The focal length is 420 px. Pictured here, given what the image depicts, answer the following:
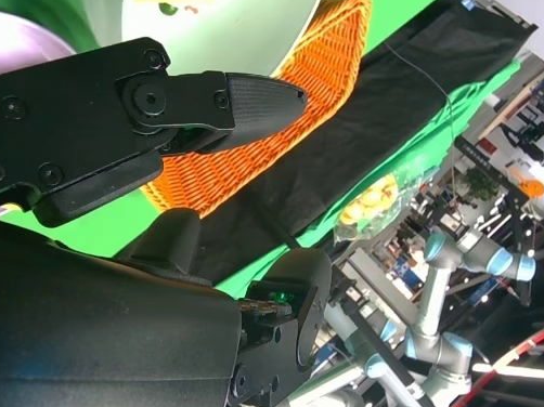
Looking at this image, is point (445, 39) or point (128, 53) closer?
point (128, 53)

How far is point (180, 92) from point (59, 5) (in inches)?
10.77

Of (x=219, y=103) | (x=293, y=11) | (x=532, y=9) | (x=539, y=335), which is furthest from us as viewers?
(x=539, y=335)

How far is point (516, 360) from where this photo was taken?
5103 millimetres

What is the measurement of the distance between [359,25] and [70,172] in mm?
431

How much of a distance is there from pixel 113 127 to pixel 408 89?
1.079m

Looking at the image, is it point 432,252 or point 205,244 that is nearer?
point 205,244

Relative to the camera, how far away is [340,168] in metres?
0.992

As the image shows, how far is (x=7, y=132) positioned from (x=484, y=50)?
49.57 inches

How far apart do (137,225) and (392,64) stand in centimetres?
79.0

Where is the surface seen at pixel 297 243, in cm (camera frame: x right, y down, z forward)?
(5.4, 8.5, 91.3)

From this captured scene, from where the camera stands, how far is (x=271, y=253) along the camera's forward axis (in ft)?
3.074

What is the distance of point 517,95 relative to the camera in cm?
335.4

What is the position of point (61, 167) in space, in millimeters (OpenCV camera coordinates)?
(-36, -6, 71)

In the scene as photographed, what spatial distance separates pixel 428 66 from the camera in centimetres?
107.7

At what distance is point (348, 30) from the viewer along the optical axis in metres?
0.455

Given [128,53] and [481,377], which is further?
[481,377]

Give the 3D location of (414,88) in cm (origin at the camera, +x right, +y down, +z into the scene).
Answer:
(35.3, -28.7, 105.4)

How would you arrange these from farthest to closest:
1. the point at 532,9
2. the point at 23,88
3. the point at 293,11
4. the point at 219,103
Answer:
1. the point at 532,9
2. the point at 293,11
3. the point at 219,103
4. the point at 23,88

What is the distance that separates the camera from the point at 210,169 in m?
0.515

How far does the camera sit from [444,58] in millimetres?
1095

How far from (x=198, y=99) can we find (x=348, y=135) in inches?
38.05

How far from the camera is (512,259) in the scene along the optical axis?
1.142 m
